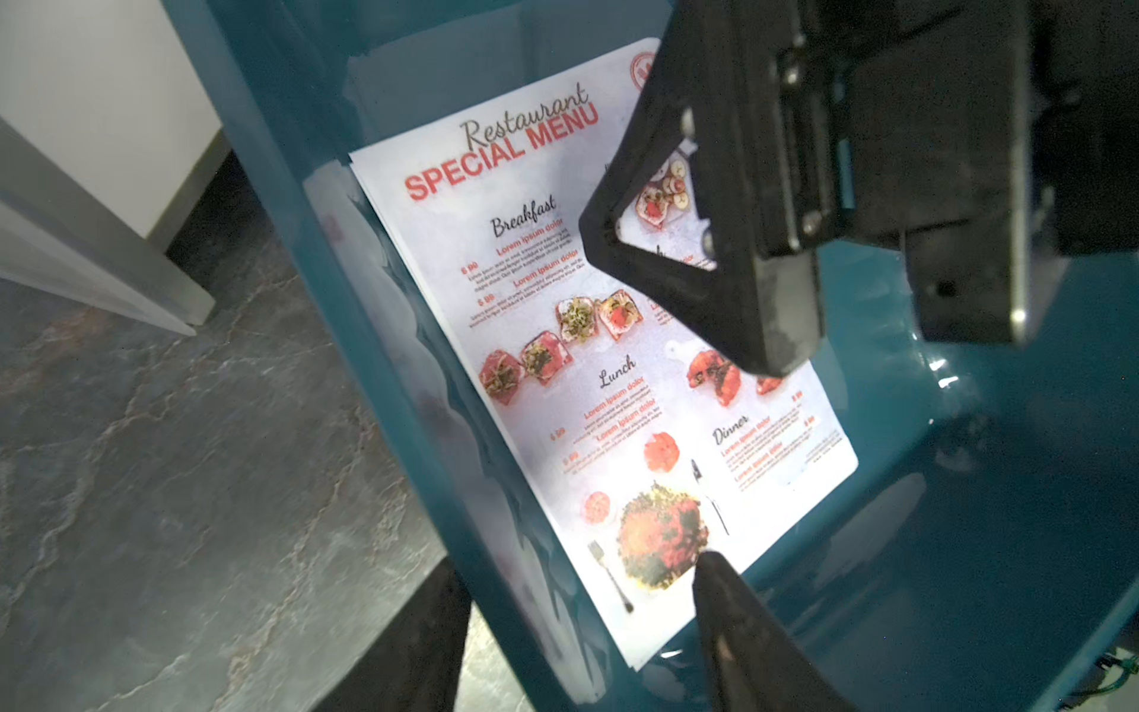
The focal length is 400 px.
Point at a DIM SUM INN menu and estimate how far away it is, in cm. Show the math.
Location: (678, 455)
Opposite edges: (500, 97), (756, 558)
Apparent size = sqrt((756 - 500)**2 + (558 - 97)**2) = 527 px
True size ~ 21.0 cm
Distance from the camera = focal length * true size / apparent size = 400 * 21.0 / 527 = 15.9 cm
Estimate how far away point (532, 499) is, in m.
0.155
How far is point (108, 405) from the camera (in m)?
0.133
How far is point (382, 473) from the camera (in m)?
0.151
